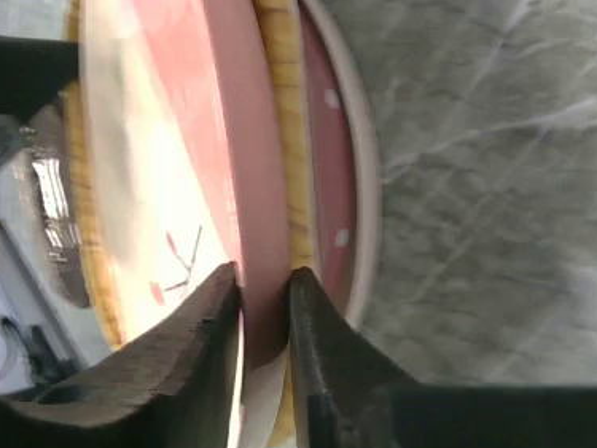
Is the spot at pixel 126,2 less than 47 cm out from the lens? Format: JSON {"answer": true}
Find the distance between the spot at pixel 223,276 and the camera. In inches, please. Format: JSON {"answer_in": 5.1}
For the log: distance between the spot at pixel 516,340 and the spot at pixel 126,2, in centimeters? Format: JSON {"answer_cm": 18.6}
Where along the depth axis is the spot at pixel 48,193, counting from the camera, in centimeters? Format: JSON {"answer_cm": 44.4}
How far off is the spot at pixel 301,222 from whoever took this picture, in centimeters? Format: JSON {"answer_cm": 15.1}
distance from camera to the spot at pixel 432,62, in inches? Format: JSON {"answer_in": 7.5}
